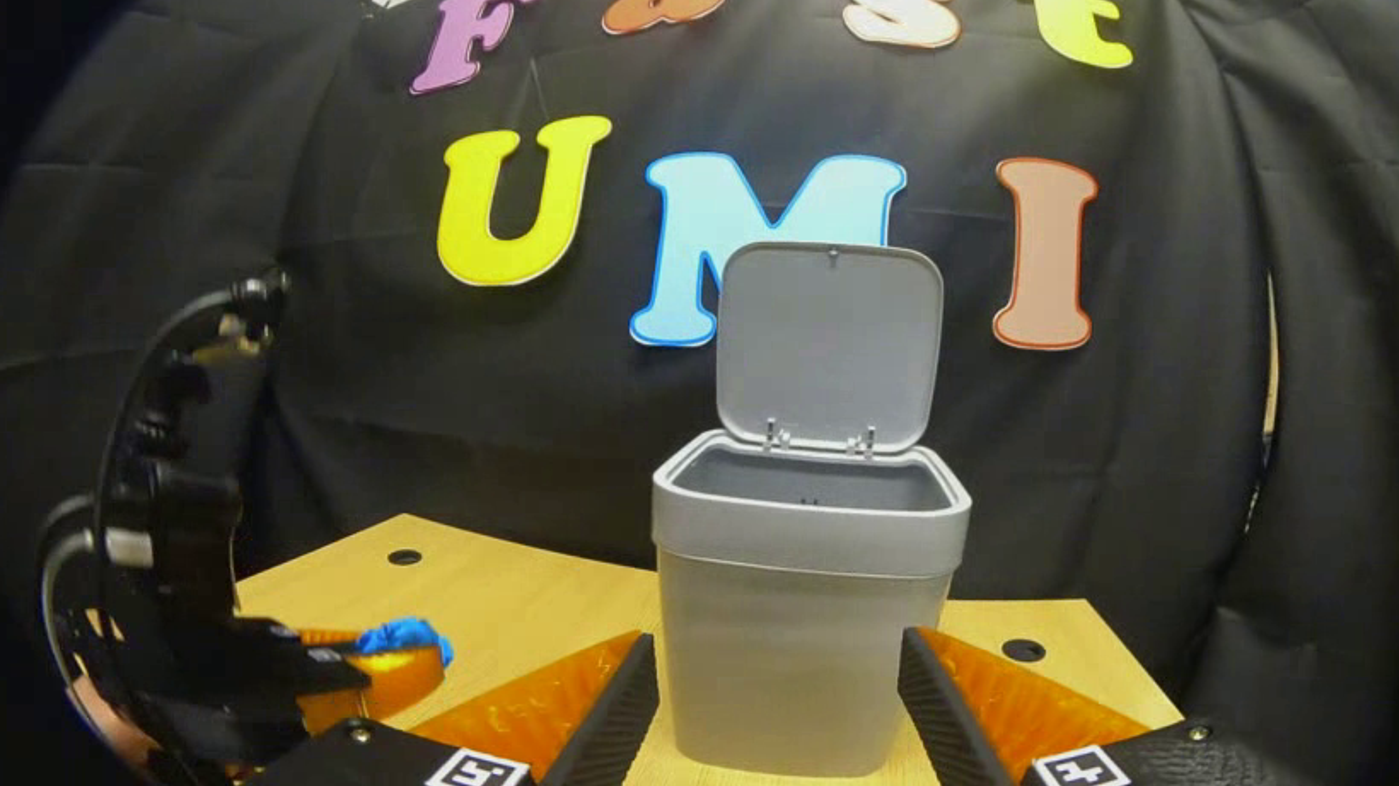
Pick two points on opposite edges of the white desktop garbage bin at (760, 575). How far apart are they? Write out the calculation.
Actual size ≈ 19.2 cm
Opposite edges: (654, 508), (969, 508)
Apparent size = 969 - 654 = 315 px
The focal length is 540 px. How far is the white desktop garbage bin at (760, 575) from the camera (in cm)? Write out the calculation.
Depth = focal length · actual size / apparent size = 540 · 19.2 / 315 = 32.9 cm
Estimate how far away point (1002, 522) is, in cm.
71.2
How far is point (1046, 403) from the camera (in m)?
0.683
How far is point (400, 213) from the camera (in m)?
0.705
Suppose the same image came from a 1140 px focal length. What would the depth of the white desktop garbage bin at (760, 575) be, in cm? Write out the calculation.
Depth = focal length · actual size / apparent size = 1140 · 19.2 / 315 = 69.5 cm
